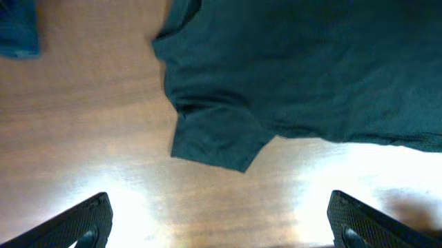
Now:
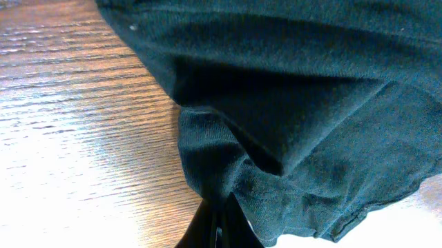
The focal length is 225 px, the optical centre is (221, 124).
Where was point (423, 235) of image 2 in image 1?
[305, 188]
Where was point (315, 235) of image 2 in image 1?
[232, 167]
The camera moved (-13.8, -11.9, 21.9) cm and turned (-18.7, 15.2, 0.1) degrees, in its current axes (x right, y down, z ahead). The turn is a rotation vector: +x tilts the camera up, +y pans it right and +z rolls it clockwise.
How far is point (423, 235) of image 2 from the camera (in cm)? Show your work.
In image 1: (305, 188)
Lens distortion: small
Corrected for the turn = (305, 188) rotated by (18.7, -15.2, -0.1) degrees = (240, 111)
Disparity in x = 240 − 423 = -183 px
Pixels from centre = 240 − 221 = 19 px
Depth = (focal length × move right − pixels from centre × move ahead) ÷ disparity = (225 × (-13.8) − 19 × 21.9) ÷ (-183) = (-3105 − 416.1) ÷ (-183) = -3521.1 ÷ (-183) = 19.2 cm
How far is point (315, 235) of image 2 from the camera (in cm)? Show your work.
In image 1: (232, 167)
Lens distortion: small
Corrected for the turn = (232, 167) rotated by (18.7, -15.2, -0.1) degrees = (171, 93)
Disparity in x = 171 − 315 = -144 px
Pixels from centre = 171 − 221 = -50 px
Depth = (focal length × move right − pixels from centre × move ahead) ÷ disparity = (225 × (-13.8) − (-50) × 21.9) ÷ (-144) = (-3105 − (-1095)) ÷ (-144) = -2010 ÷ (-144) = 14.0 cm
